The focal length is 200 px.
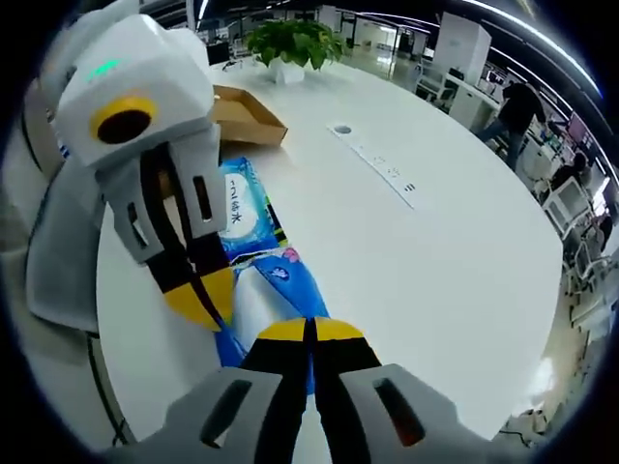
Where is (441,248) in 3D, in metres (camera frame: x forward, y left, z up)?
(0.263, -0.200, -0.031)

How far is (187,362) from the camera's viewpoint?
166 mm

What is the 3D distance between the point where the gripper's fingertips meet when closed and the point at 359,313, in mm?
105

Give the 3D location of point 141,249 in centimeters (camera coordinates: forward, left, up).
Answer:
(8.4, 9.4, -1.2)

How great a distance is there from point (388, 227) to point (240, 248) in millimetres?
203

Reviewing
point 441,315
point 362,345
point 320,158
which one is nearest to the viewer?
point 362,345

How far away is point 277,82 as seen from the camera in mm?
650

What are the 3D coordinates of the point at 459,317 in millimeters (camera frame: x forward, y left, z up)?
(202, -204, -122)

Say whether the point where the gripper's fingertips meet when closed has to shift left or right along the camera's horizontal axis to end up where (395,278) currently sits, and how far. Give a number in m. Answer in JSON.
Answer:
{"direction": "right", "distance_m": 0.096}

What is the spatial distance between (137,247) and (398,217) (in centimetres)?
31.5

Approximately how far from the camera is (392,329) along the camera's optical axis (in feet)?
0.660

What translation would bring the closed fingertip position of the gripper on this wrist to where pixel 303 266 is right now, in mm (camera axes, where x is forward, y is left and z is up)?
(41, 17, 24)

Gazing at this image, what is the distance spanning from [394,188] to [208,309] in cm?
32.5

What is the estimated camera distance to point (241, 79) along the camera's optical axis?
0.724 metres

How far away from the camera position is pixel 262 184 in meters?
0.321

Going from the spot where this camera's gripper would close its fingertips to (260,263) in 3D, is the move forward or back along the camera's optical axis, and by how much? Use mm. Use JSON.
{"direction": "forward", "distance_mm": 35}

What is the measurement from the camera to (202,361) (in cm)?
17.1

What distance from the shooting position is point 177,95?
0.191ft

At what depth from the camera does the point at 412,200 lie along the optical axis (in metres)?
0.314

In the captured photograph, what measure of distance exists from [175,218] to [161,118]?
0.266 m

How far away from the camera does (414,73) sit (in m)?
3.042

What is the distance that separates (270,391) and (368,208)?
0.284 metres

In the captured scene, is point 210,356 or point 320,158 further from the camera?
point 320,158

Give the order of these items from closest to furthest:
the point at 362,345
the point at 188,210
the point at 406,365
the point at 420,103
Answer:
the point at 362,345
the point at 188,210
the point at 406,365
the point at 420,103

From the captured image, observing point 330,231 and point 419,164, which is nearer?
point 330,231

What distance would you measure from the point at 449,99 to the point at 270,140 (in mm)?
3239
